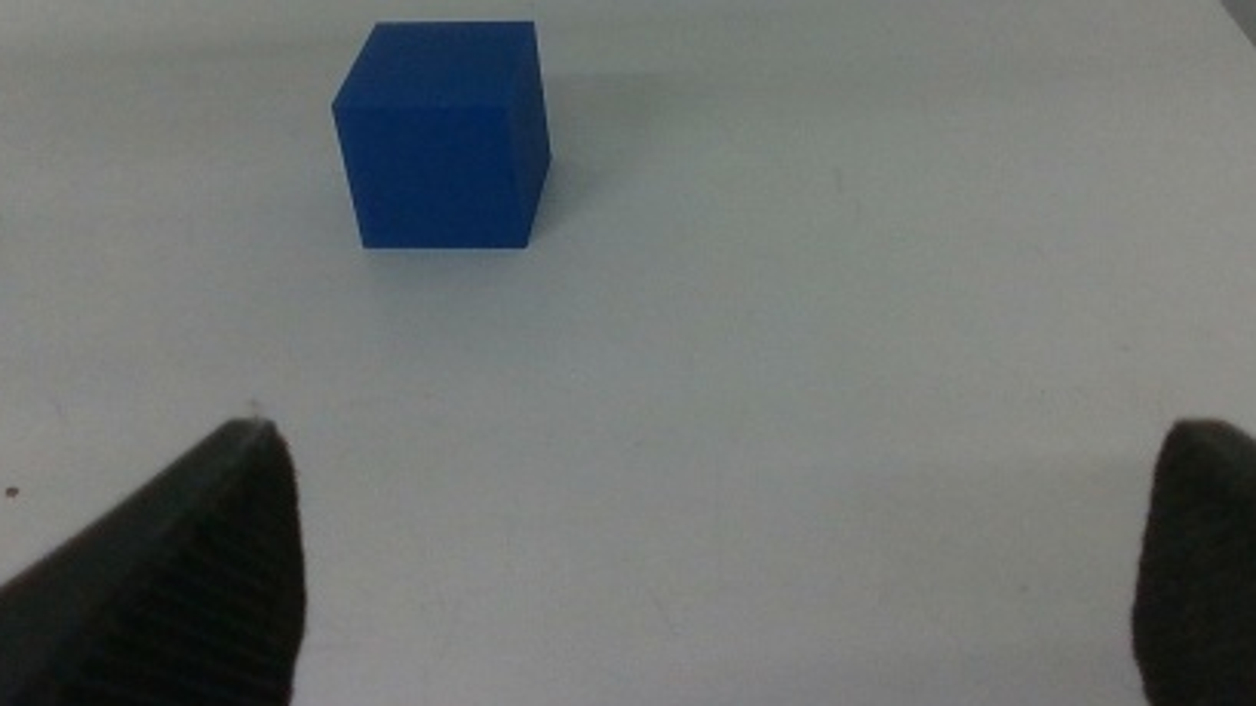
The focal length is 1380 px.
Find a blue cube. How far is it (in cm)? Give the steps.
Position in the image: (443, 139)
Opposite edges: (440, 23), (440, 247)
Apparent span = 247 - 23 = 224 px
Physical span ≈ 6.8 cm
Depth = focal length * physical span / apparent span = 1380 * 6.8 / 224 = 41.9 cm
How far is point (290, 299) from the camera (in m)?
0.399
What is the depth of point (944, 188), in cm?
42.5
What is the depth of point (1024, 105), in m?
0.464
